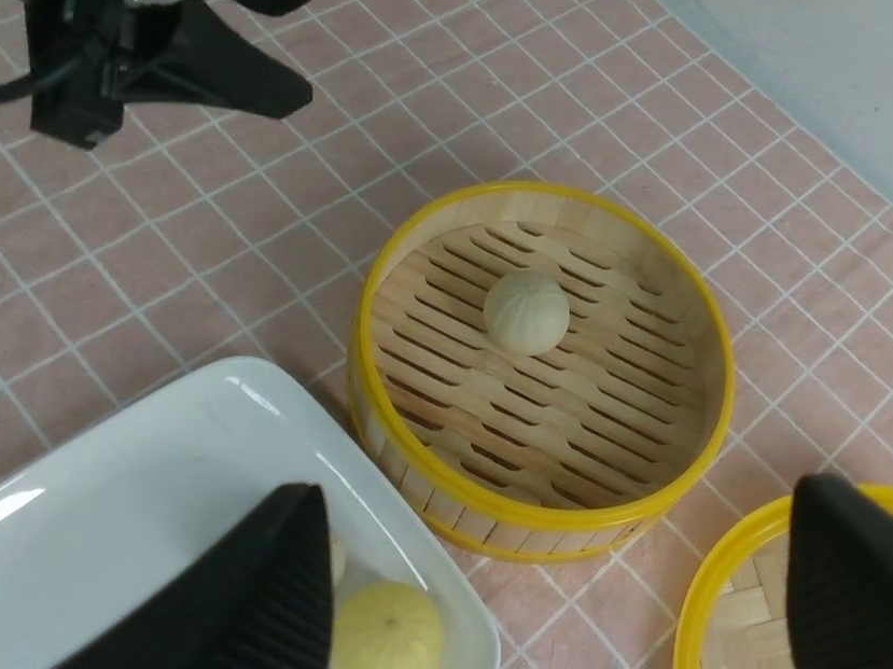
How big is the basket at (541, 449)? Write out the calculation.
True span ≈ 22.7 cm
Edge pixels: (411, 219), (661, 514)
Apparent span = √((661 − 411)² + (514 − 219)²) = 387 px
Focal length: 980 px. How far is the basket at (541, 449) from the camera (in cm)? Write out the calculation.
Distance = focal length × true span / apparent span = 980 × 22.7 / 387 = 57.5 cm
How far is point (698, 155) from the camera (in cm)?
76.5
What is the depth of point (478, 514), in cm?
51.6
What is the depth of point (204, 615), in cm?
8.5
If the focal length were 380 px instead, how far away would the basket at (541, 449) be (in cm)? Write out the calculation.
Distance = focal length × true span / apparent span = 380 × 22.7 / 387 = 22.3 cm
